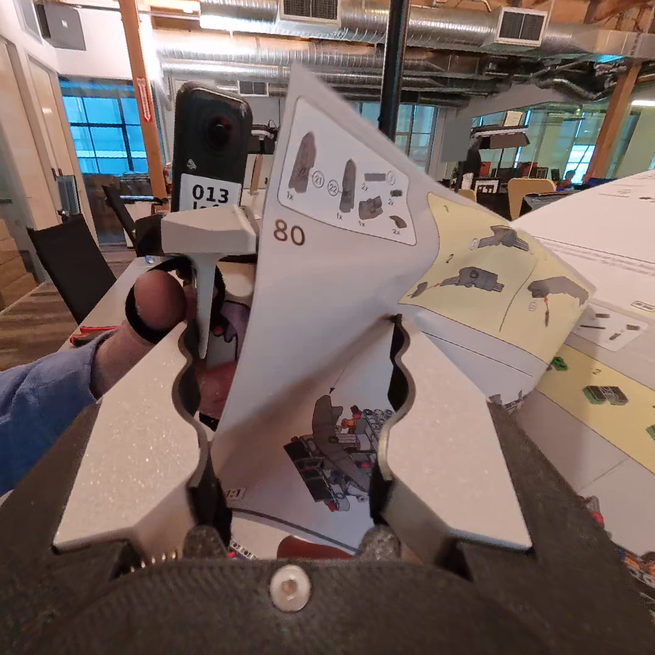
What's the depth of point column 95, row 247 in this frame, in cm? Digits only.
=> 126.3
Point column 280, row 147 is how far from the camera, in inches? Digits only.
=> 4.1
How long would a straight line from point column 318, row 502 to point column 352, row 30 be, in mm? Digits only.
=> 5415
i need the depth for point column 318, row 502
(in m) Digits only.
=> 0.146
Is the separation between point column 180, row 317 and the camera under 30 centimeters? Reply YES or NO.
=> YES
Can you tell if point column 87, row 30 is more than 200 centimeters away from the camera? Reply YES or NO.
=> YES
